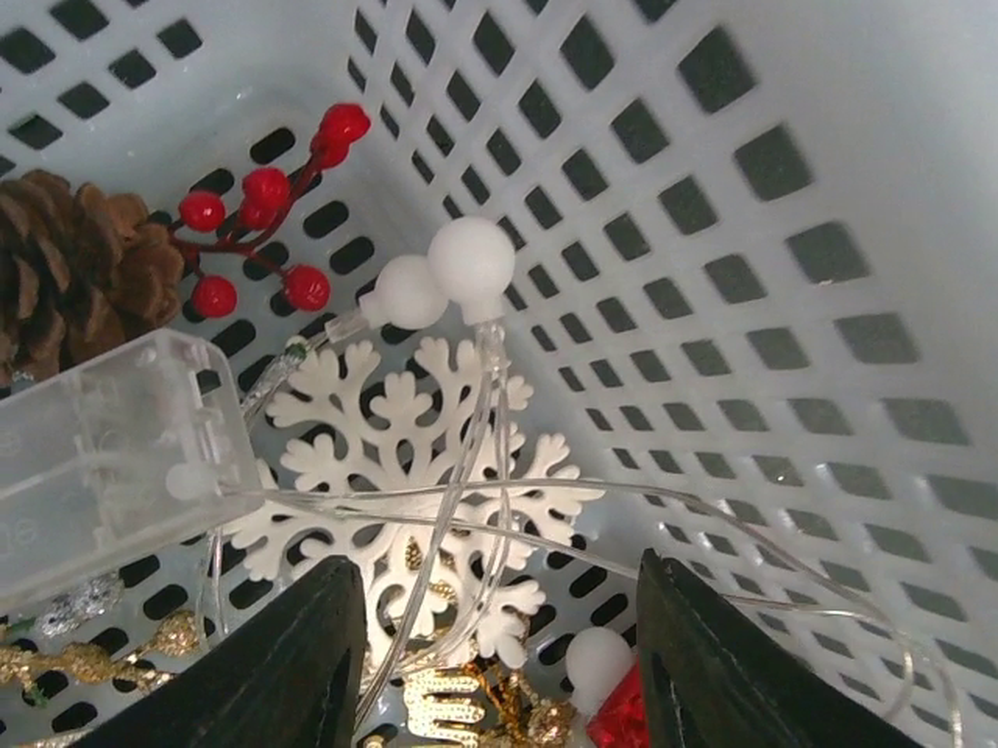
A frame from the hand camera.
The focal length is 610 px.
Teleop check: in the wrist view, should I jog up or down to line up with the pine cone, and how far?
Up 4.3 cm
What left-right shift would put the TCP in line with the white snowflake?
Left 2.3 cm
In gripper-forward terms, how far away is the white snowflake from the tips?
Roughly 4.8 cm
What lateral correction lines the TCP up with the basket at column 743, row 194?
Right 2.4 cm
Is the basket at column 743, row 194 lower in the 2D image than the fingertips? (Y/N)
N
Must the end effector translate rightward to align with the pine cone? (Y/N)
N
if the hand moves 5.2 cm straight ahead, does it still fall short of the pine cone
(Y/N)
N
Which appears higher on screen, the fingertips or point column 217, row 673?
The fingertips
